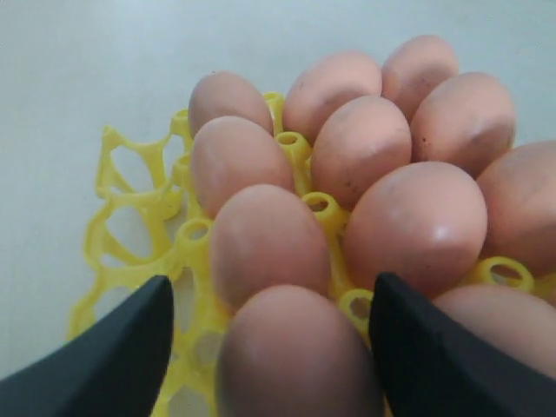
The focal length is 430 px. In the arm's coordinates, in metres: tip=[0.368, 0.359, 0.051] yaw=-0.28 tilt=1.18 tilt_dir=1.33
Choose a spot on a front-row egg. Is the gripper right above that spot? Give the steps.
Front-row egg: pixel (295, 356)
Where the gripper would land: (274, 303)
Offset right in the picture ≈ 0.005 m
Offset up in the picture ≈ -0.021 m
Picture right, in the arm's axes = (cos(yaw), sin(yaw)) = (cos(-0.28), sin(-0.28)) = (0.961, -0.276)
Picture up, in the arm's axes = (-sin(yaw), cos(yaw)) = (0.276, 0.961)
Move = offset right · picture right + offset up · picture up = 0.005 · (0.961, -0.276) + (-0.021) · (0.276, 0.961) = (-0.001, -0.022) m
Target = tip + move = (0.368, 0.359) + (-0.001, -0.022) = (0.367, 0.337) m
Distance to move = √((-0.001)² + (-0.022)²) = 0.022 m
Lined up (within 0.02 m)? 0.022 ≥ 0.02, so no
